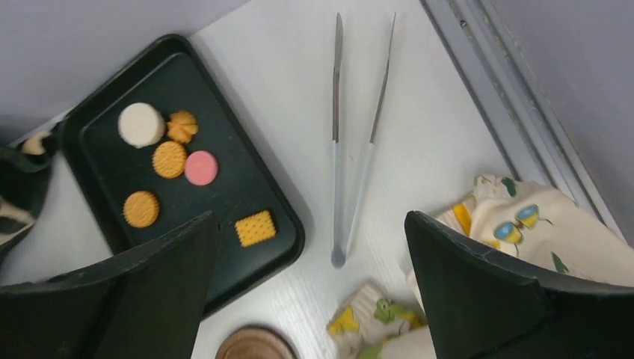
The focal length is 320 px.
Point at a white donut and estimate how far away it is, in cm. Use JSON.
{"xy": [141, 123], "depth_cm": 41.7}
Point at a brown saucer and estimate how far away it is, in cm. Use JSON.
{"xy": [254, 343], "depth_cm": 39.1}
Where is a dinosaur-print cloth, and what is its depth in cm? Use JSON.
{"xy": [371, 321], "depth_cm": 34.1}
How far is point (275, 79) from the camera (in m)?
0.412
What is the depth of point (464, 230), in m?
0.345
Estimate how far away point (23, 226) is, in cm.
44.8
